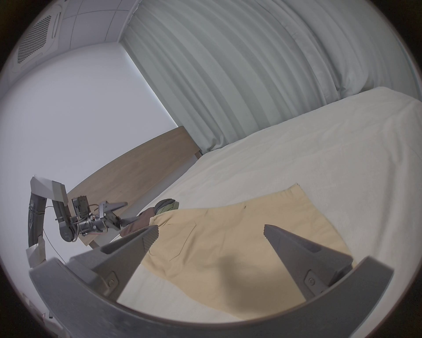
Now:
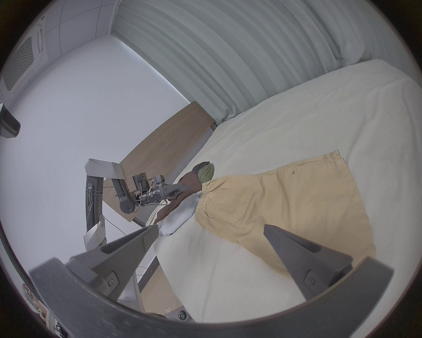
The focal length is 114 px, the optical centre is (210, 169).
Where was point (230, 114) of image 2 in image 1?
[217, 144]
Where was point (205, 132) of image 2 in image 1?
[188, 160]
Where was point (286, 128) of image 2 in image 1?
[275, 171]
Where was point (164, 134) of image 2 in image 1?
[141, 156]
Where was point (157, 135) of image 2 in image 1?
[133, 156]
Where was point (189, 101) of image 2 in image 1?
[177, 125]
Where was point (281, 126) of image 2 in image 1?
[268, 167]
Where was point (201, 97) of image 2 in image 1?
[189, 122]
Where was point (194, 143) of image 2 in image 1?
[173, 171]
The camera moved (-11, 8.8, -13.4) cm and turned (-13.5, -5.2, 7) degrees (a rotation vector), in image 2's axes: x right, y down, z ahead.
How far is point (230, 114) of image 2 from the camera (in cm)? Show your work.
Same point in image 1: (217, 144)
Lens distortion: small
Corrected for the turn = (217, 144) rotated by (13.5, 5.2, -7) degrees = (223, 112)
Parallax in x = 223 − 230 = -7 px, too small to triangulate
Estimated depth ≈ 132.1 cm
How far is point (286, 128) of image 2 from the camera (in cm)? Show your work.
Same point in image 1: (275, 171)
Lens distortion: too large to triangulate
Estimated depth ≈ 43.0 cm
